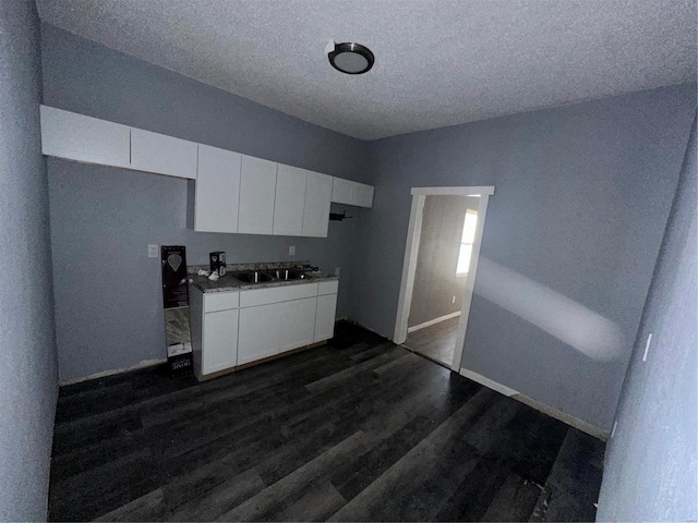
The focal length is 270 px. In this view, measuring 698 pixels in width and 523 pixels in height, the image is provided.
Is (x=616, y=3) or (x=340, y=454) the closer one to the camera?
(x=616, y=3)

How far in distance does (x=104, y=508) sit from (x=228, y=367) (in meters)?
1.26

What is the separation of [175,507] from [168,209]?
7.32 feet

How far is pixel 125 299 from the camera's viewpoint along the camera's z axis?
245 centimetres

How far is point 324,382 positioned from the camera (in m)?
2.68

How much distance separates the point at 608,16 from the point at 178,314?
369cm

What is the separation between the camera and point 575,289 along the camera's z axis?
2.33 meters

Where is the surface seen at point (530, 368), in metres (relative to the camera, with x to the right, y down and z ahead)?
(1.74, 1.03, 2.58)

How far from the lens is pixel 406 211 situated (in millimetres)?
3555

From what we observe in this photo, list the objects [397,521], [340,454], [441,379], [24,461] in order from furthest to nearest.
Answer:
1. [441,379]
2. [340,454]
3. [397,521]
4. [24,461]

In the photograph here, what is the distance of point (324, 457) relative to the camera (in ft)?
6.06

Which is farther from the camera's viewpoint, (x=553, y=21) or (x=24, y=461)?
(x=553, y=21)

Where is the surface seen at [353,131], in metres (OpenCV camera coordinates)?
(0.07, -1.74, 3.60)

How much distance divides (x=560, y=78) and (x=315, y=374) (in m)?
3.24

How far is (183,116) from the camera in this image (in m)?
2.50

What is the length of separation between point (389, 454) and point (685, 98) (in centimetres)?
323

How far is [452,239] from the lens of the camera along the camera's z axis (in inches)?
180

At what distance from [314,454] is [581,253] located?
104 inches

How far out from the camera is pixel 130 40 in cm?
200

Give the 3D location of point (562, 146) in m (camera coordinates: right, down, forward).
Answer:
(1.87, -1.01, 2.36)

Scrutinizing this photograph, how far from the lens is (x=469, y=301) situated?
2953mm

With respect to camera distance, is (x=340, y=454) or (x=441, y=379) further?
(x=441, y=379)

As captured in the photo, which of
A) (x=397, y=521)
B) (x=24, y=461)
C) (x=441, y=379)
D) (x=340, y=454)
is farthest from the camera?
(x=441, y=379)
